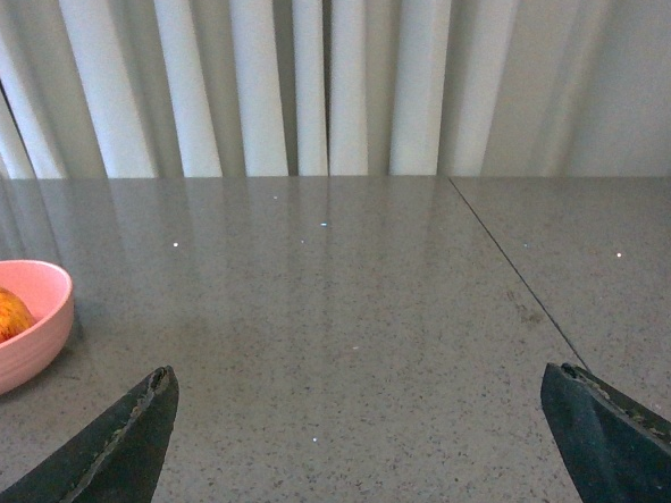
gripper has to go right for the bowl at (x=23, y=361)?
no

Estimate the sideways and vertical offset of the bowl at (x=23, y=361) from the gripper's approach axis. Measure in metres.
left: 0.192 m, down: 0.123 m

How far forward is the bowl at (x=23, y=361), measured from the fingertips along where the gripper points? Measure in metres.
0.145 m

